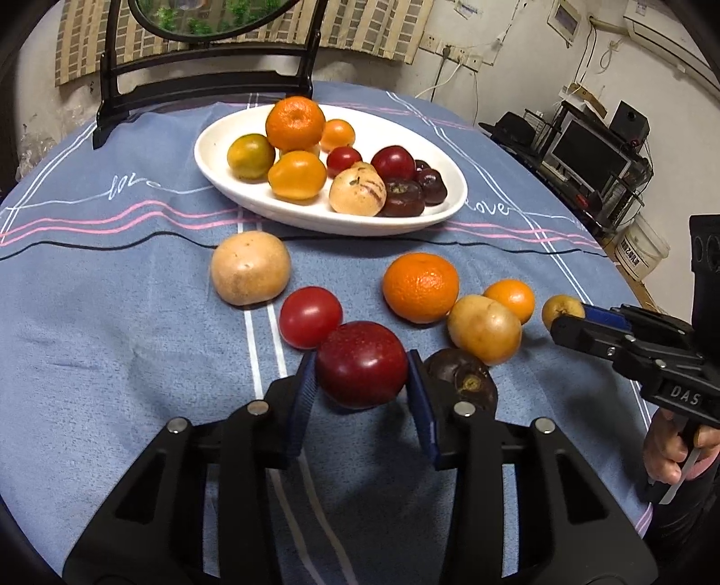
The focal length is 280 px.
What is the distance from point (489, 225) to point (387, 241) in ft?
0.424

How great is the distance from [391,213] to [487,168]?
272 millimetres

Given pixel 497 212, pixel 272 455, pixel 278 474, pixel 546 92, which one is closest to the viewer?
pixel 272 455

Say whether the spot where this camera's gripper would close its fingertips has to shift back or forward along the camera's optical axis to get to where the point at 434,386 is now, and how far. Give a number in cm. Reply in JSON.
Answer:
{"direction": "back", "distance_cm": 4.0}

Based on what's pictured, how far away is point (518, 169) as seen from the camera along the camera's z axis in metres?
0.432

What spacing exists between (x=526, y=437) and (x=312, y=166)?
0.636 ft

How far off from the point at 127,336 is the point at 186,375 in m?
0.043

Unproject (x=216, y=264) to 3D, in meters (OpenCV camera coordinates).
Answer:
(-0.074, -0.011, 0.129)

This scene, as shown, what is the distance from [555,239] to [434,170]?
19.4 centimetres

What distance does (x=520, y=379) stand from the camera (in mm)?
151

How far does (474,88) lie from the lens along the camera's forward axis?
3.290 feet

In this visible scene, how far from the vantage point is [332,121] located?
249 mm

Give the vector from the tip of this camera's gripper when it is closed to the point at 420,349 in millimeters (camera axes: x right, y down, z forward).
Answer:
(35, 2, 23)

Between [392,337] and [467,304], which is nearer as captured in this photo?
[392,337]

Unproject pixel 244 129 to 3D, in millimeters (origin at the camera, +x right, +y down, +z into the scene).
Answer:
(-125, -168, 246)

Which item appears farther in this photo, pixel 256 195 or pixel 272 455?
pixel 256 195

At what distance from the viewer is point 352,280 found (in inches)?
6.81

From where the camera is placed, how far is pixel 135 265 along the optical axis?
0.133 meters

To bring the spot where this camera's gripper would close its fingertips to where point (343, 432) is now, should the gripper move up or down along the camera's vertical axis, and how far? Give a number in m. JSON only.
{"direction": "down", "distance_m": 0.032}

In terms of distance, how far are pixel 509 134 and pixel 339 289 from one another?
1.286 meters

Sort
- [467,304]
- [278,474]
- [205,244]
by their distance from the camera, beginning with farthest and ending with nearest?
[205,244] → [467,304] → [278,474]

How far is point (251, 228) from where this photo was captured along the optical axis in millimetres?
176

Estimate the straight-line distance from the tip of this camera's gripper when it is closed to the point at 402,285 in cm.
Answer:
4.4

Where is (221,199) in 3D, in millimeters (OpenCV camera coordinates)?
(-109, -68, 191)

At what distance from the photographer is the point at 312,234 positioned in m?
0.186

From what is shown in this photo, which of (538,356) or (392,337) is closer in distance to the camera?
(392,337)

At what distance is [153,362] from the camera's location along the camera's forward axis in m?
0.105
